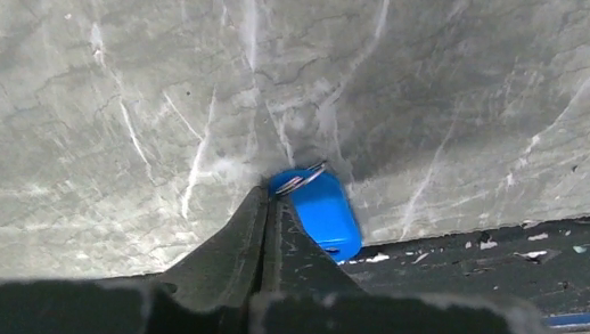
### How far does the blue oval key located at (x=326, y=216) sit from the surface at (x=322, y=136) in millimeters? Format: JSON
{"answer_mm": 29}

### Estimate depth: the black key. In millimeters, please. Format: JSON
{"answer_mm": null}

